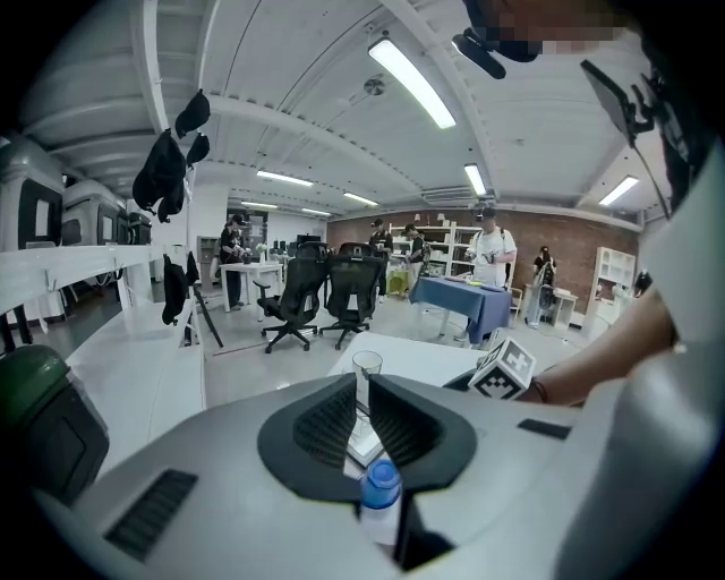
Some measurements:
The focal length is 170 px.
1. What depth would a depth sensor at the camera report for the surface at (428, 179)? In cm, please. Roughly is fine. Answer in a sentence.
Relative to the camera, the surface at (428, 179) sits at a depth of 347 centimeters.
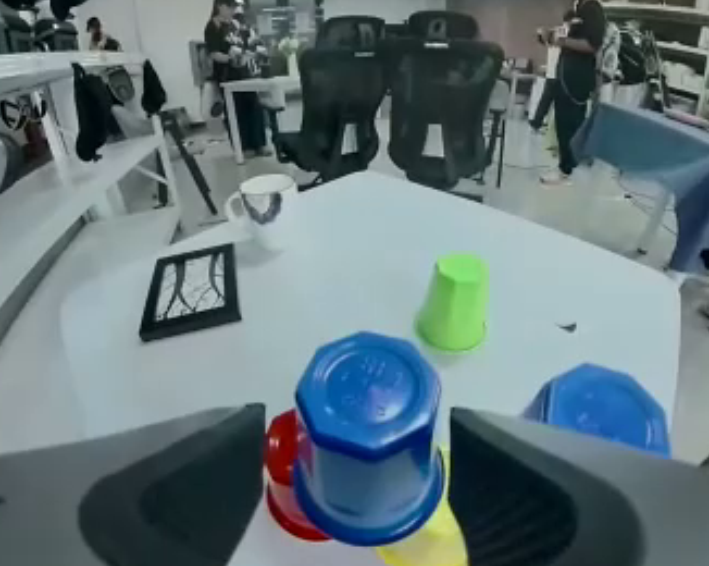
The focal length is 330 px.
2. What depth would a depth sensor at the camera report for the surface at (601, 231)? In cm, please. Roughly is fine. Answer in a sentence.
Relative to the camera, the surface at (601, 231) sits at a depth of 179 centimeters.
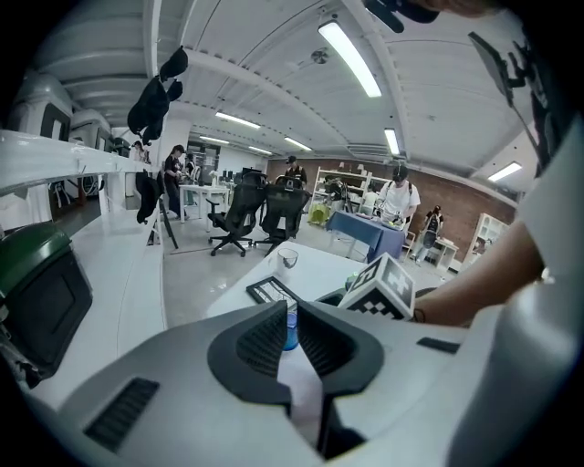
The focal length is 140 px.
3. What depth would a depth sensor at the camera report for the surface at (207, 162)? In cm, please. Roughly is fine. Answer in a sentence.
Relative to the camera, the surface at (207, 162) sits at a depth of 494 centimeters.
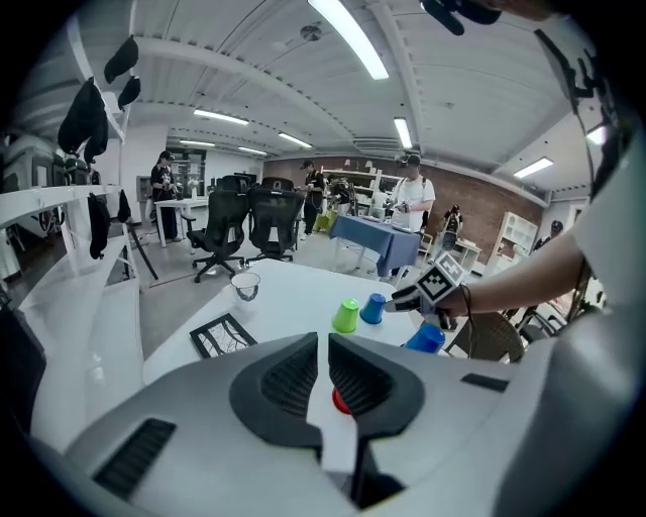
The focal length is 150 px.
4. What depth would a depth sensor at the camera report for the surface at (299, 256)? In cm, please. Roughly is fine. Answer in a sentence.
Relative to the camera, the surface at (299, 256) sits at a depth of 246 centimeters.
